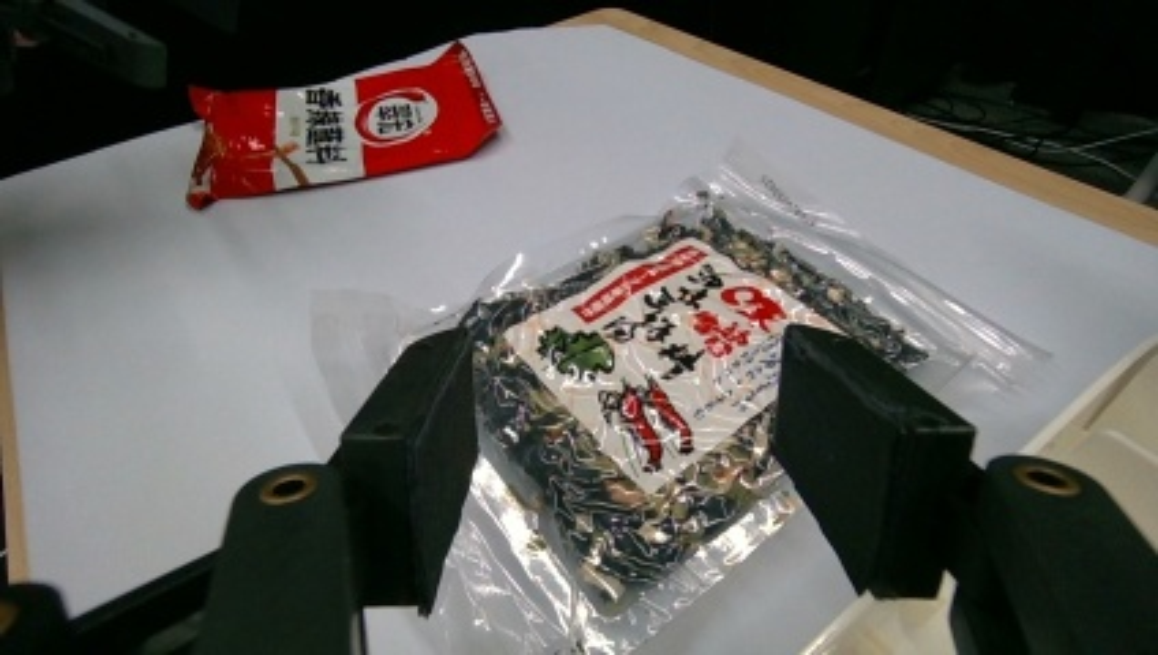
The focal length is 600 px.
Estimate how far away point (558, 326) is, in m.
0.27
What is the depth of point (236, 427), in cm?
26.2
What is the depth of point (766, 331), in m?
0.27
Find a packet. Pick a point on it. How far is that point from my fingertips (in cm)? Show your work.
Where the fingertips would meet: pixel (625, 362), depth ≈ 11.2 cm
Packet: pixel (372, 124), depth ≈ 44.8 cm
Ahead = object depth − fingertip depth = 44.8 − 11.2 = 33.6 cm
Right of the fingertips ≈ -16.4 cm
Down from the fingertips ≈ -16.1 cm
Total distance = √(ahead² + right² + down²) = √(33.6² + (-16.4)² + (-16.1)²) = 40.7 cm
